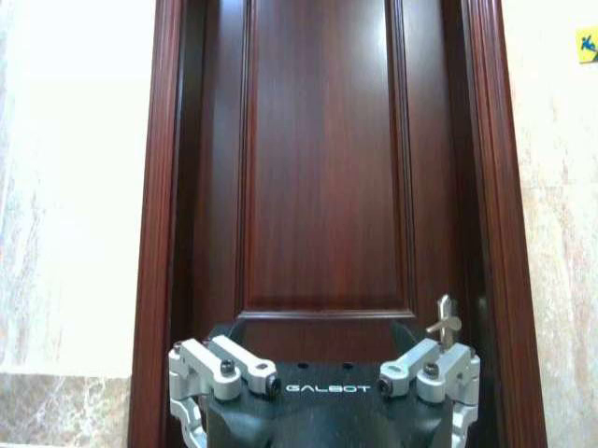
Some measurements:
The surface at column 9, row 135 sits 81.8cm from the camera.
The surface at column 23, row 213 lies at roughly 78.6cm from the camera.
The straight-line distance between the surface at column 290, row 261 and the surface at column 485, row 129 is 51.3cm.
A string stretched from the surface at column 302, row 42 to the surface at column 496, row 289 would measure 69.0cm.
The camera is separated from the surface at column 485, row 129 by 67.9cm.
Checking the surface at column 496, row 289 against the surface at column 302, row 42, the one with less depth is the surface at column 496, row 289.
